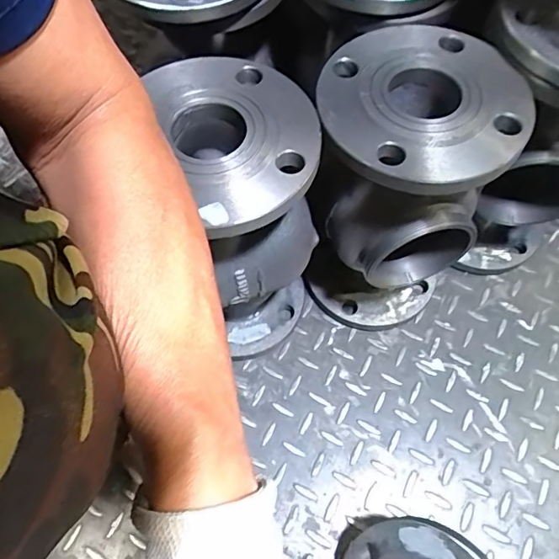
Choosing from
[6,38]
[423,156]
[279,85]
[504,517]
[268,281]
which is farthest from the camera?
[504,517]

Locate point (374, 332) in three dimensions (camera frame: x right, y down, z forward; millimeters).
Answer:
(109, 60, 567)

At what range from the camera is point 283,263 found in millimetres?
418

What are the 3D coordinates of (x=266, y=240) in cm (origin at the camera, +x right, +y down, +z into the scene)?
(-1.1, -3.2, 40.1)

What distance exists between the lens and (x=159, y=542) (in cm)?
17.7

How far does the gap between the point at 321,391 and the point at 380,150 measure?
0.295m

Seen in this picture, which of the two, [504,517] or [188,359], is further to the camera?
[504,517]

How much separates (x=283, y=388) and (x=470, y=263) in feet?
0.877

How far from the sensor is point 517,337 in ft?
1.846

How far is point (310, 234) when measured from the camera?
435mm

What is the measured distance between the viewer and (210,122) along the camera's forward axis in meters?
0.371

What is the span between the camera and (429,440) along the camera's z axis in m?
0.515

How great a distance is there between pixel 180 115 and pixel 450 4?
0.771 ft

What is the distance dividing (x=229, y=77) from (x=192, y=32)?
0.106m

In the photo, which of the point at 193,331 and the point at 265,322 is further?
the point at 265,322

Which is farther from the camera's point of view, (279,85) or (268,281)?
(268,281)

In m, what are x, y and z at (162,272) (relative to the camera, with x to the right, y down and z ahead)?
(-0.052, -0.003, 0.219)

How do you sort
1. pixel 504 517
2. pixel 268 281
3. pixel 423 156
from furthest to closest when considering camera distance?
pixel 504 517, pixel 268 281, pixel 423 156

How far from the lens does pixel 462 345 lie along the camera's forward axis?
0.557m

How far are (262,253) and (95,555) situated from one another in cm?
33.3

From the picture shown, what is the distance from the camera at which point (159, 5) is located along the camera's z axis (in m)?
0.378

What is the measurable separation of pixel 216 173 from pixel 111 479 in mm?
344

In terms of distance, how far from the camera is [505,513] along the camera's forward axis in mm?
480
